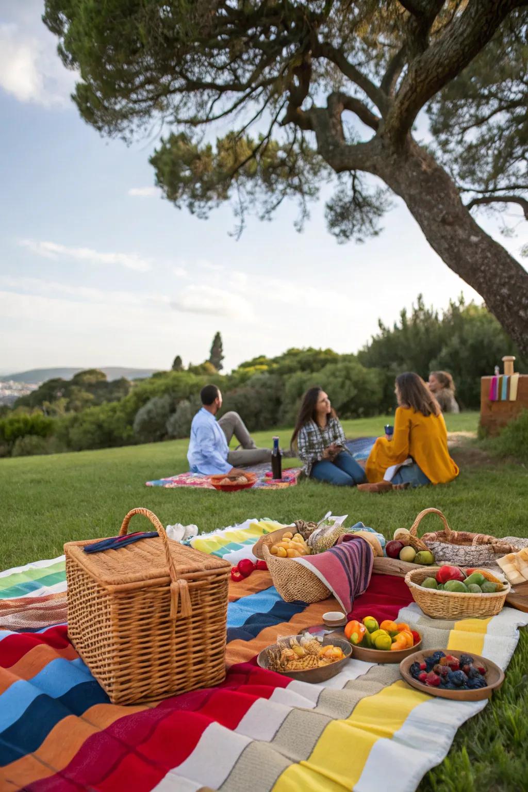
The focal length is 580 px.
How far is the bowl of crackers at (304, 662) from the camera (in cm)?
216.2
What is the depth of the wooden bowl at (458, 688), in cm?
195.7
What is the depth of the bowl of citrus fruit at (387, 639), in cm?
227.7
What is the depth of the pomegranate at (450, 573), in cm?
267.0
